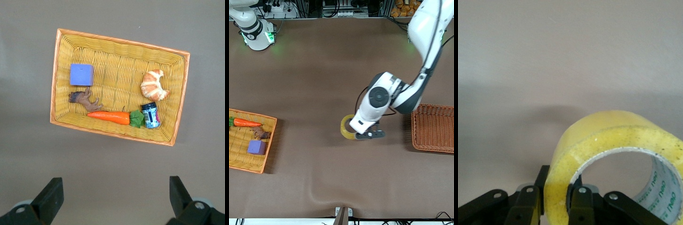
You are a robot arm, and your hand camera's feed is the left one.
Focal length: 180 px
Question: Am I right that the yellow basket at pixel (62, 70) is wider than 90 cm?
[A] Yes
[B] No
Answer: [B] No

Question: camera to the yellow basket at pixel (62, 70) distance pls
[A] 83.3 cm
[B] 55.6 cm
Answer: [B] 55.6 cm

